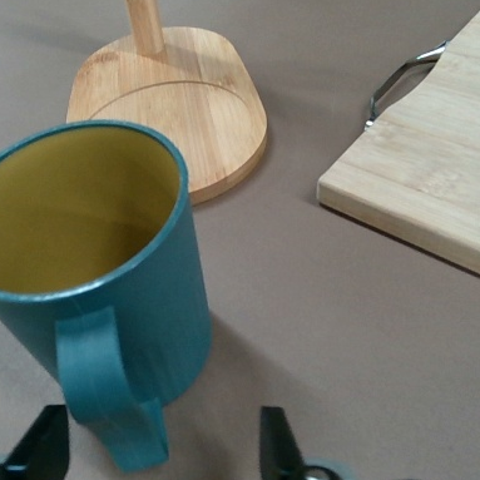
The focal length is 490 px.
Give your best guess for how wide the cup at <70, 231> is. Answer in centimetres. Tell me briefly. Approximately 7.0 centimeters.
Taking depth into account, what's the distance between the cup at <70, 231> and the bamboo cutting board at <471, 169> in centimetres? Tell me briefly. 20.6 centimeters
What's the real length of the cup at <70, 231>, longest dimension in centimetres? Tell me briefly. About 12.0 centimeters.
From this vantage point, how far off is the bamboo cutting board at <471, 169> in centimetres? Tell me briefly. That's 25.2 centimeters.
